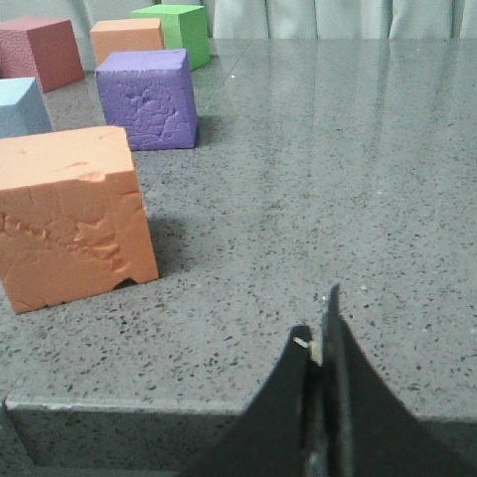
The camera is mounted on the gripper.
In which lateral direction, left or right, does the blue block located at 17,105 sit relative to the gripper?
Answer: Left
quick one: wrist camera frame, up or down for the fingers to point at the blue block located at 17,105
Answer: Up
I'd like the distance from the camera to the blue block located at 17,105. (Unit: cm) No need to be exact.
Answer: Around 29 centimetres
